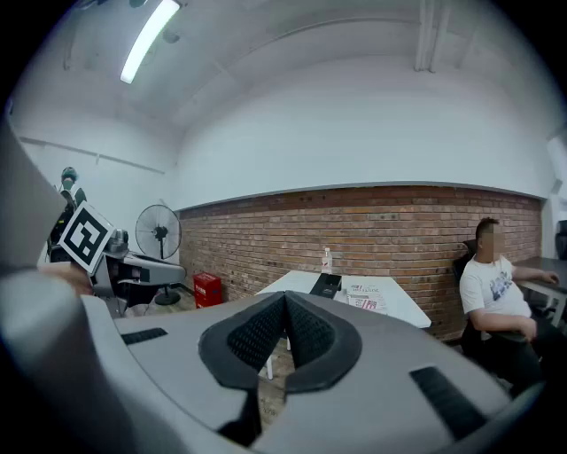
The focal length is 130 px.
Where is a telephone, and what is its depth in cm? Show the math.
Position in the image: (325, 285)
Endpoints: (315, 283), (340, 288)
Span in the image = sqrt((340 - 315)^2 + (288 - 283)^2) = 25 px
Actual span: about 12.8 cm
Depth = focal length * actual span / span in the image = 130 * 12.8 / 25 = 66.6 cm
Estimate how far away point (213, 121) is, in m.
1.697
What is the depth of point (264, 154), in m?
1.196
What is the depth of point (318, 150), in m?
0.975
